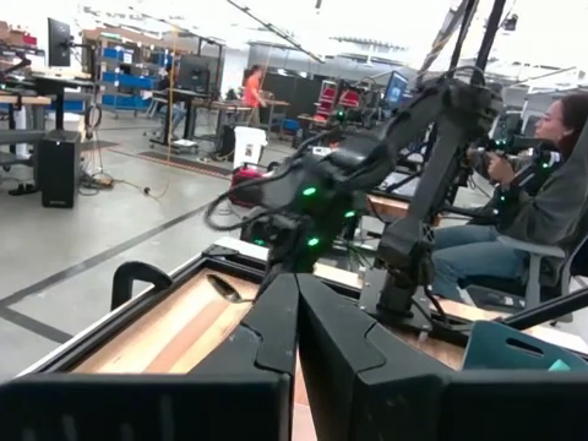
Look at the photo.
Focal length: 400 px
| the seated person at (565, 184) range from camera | 1.65 metres |
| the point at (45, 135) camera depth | 3.25 metres |
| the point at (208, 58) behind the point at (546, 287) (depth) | 3.27 metres |
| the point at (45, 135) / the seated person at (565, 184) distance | 3.64 metres |
